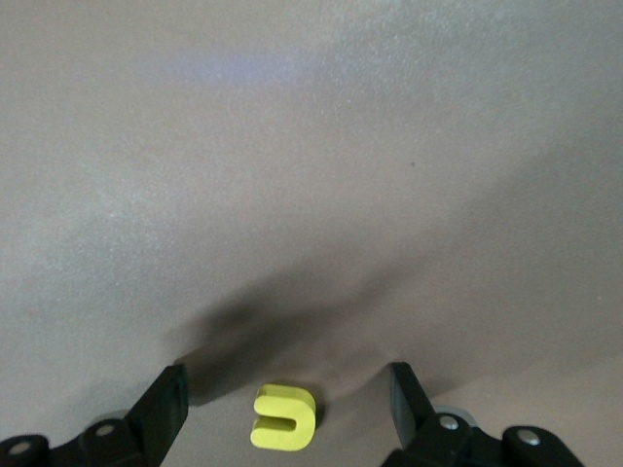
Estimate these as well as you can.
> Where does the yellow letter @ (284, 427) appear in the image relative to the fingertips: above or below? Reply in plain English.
The yellow letter @ (284, 427) appears below the fingertips in the image.
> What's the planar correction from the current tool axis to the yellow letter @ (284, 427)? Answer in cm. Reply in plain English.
Lining the jaws up with the yellow letter @ (284, 427) requires a translation of 0.1 cm to the left and 1.3 cm down.
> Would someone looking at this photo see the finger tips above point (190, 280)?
No.
